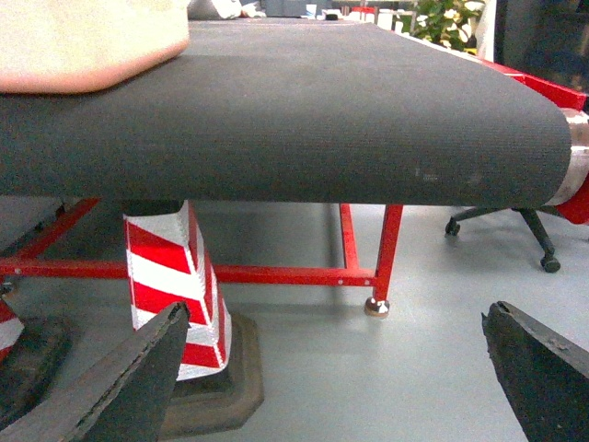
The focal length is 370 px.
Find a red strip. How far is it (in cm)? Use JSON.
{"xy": [145, 244], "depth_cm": 73.6}
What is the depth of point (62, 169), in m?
0.30
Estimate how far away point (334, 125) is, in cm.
28.6
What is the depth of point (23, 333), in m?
1.02
